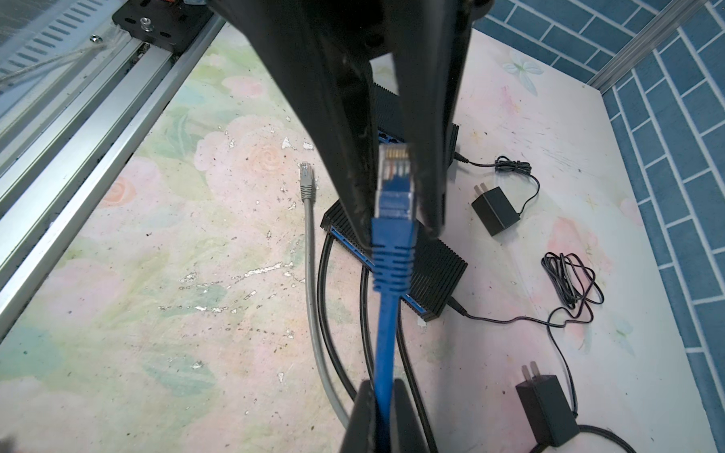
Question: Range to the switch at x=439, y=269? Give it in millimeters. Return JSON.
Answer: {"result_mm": 266}

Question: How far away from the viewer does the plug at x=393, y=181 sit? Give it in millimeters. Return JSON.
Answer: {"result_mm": 82}

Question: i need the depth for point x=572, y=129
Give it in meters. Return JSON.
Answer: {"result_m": 0.502}

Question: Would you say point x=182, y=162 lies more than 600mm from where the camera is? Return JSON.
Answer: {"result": false}

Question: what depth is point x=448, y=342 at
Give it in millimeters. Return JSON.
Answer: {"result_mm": 271}

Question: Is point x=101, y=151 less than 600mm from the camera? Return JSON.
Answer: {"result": true}

